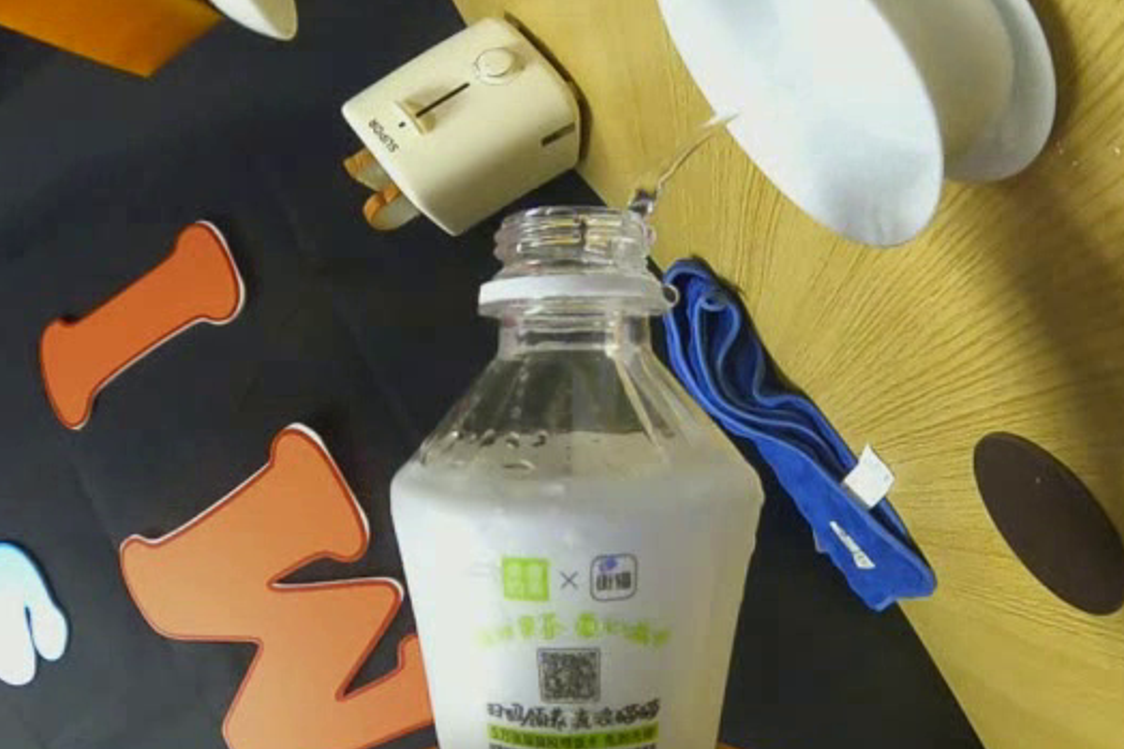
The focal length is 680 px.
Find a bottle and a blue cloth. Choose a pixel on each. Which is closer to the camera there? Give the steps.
Bottle: pixel (578, 492), depth ≈ 8.5 cm
Blue cloth: pixel (711, 342), depth ≈ 43.7 cm
Depths: 8.5 < 43.7
Closer: bottle
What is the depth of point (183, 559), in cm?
61.2
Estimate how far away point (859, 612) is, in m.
0.553
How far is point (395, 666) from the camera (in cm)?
57.5
